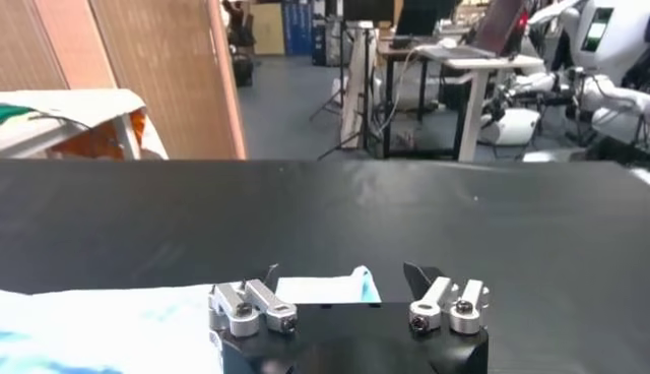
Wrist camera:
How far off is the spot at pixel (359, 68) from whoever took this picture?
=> About 2.372m.
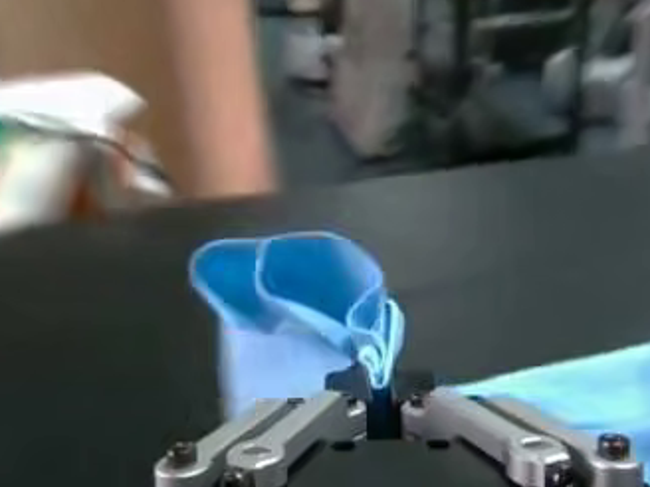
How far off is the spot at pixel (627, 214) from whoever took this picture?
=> About 0.524m.
